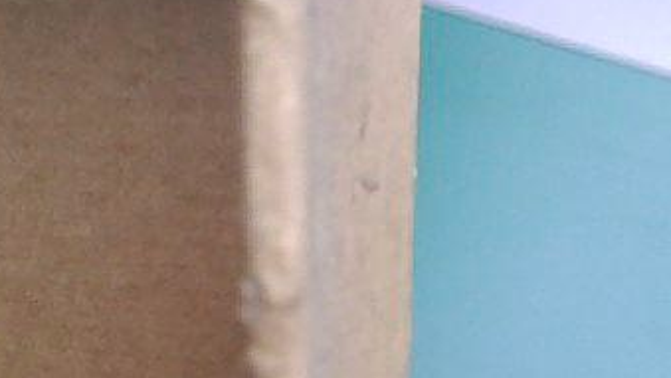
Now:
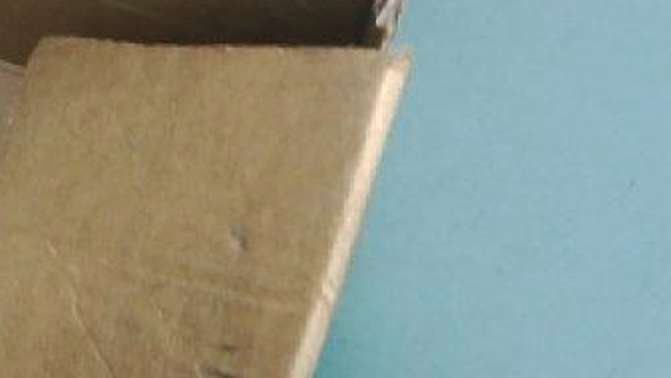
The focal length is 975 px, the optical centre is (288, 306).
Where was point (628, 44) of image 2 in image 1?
[421, 289]
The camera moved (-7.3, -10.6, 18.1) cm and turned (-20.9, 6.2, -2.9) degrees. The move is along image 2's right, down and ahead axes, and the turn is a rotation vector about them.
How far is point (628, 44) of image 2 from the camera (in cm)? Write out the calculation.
Match in image 1: (421, 289)
Lens distortion: small
Without the rotation = (421, 289) rotated by (20.9, -6.2, 2.9) degrees = (330, -79)
Parallax in x = 330 - 628 = -298 px
Pixels from centre = 330 - 288 = 42 px
Depth = (focal length · move right - pixels from centre · move ahead) / parallax = (975 · (-7.3) - 42 · 18.1) / (-298) = (-7117.5 - 760.2) / (-298) = -7877.7 / (-298) = 26.4 cm
